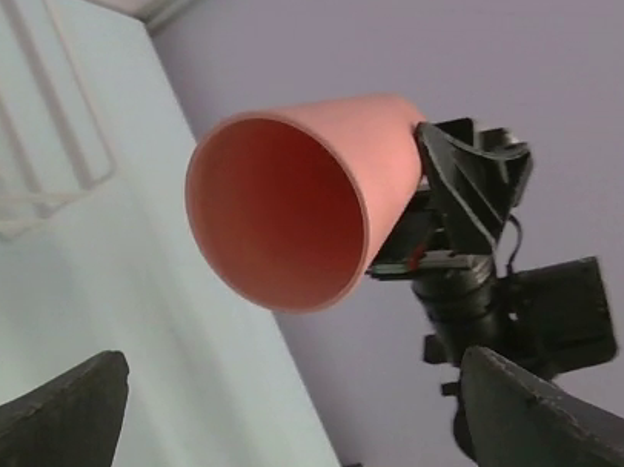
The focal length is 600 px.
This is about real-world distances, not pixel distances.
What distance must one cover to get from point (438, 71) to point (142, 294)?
0.45 m

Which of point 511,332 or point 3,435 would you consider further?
point 511,332

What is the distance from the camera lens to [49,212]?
551mm

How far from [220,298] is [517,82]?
443 mm

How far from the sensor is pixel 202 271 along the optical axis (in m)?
0.73

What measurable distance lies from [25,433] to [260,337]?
69.3 centimetres

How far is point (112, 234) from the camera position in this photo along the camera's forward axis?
620 millimetres

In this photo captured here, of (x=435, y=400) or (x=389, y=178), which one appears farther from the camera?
(x=435, y=400)

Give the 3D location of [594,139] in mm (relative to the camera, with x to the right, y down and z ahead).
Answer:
(327, -108, 713)

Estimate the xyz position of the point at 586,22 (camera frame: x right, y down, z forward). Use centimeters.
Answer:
(31.0, -23.7, 70.8)

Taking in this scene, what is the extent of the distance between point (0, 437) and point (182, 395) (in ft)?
1.76

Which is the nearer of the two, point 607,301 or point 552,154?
point 607,301

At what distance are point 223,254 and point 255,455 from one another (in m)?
0.46

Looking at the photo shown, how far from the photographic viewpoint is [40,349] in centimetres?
48.1

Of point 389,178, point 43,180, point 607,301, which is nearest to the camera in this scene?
point 389,178

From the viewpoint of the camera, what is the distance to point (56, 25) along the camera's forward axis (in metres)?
0.47

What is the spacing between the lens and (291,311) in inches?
10.05

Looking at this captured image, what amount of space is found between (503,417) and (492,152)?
0.965ft

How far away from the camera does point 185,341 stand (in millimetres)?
642

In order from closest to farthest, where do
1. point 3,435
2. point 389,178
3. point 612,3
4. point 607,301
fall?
point 3,435, point 389,178, point 607,301, point 612,3

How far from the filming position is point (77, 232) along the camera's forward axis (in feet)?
1.90

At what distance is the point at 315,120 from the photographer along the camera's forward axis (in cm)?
24.2

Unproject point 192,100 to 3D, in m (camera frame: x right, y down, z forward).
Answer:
(-0.177, -0.195, 0.907)
